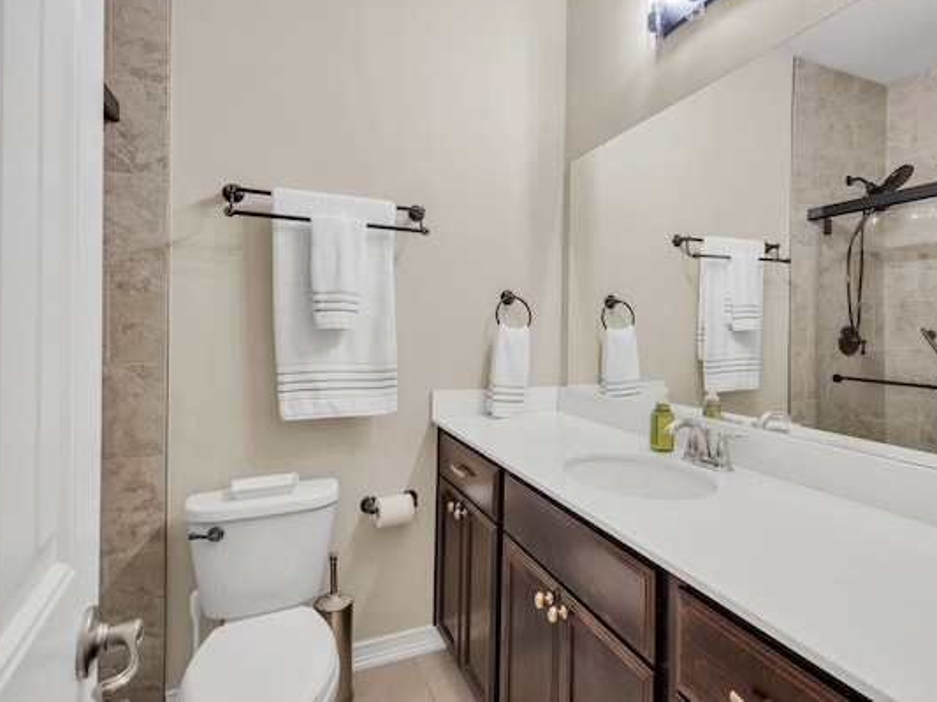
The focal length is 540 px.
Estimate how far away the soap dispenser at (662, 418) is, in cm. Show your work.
Edge pixels: (664, 391), (663, 453)
True size: about 17.4 cm
Apparent size = sqrt((664 - 663)^2 + (453 - 391)^2) = 62 px
Distance from the camera = focal length * true size / apparent size = 540 * 17.4 / 62 = 151.5 cm
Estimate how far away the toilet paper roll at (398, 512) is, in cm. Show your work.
Edge pixels: (377, 509), (417, 509)
True size: about 13.7 cm
Apparent size = 417 - 377 = 40 px
Distance from the camera = focal length * true size / apparent size = 540 * 13.7 / 40 = 184.9 cm
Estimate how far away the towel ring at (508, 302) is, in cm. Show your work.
Edge pixels: (494, 311), (532, 311)
True size: about 15.2 cm
Apparent size = 532 - 494 = 38 px
Distance from the camera = focal length * true size / apparent size = 540 * 15.2 / 38 = 216.0 cm
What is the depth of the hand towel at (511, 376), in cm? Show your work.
Edge pixels: (513, 326), (504, 417)
True size: about 35.0 cm
Apparent size = sqrt((513 - 504)^2 + (417 - 326)^2) = 91 px
Distance from the camera = focal length * true size / apparent size = 540 * 35.0 / 91 = 207.7 cm
